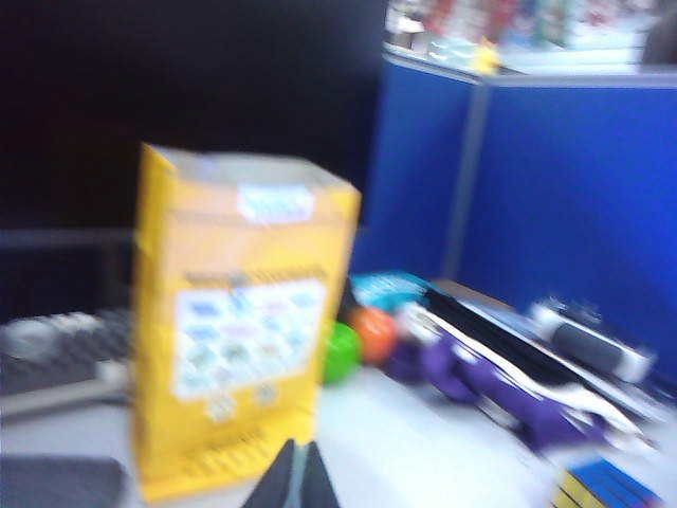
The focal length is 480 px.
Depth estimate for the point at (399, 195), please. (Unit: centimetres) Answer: 92.1
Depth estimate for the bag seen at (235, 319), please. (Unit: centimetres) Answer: 36.0
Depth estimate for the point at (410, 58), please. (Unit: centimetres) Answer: 84.1
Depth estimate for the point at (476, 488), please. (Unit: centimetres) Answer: 46.0
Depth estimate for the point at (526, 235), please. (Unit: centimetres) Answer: 90.4
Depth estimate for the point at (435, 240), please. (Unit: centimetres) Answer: 102.0
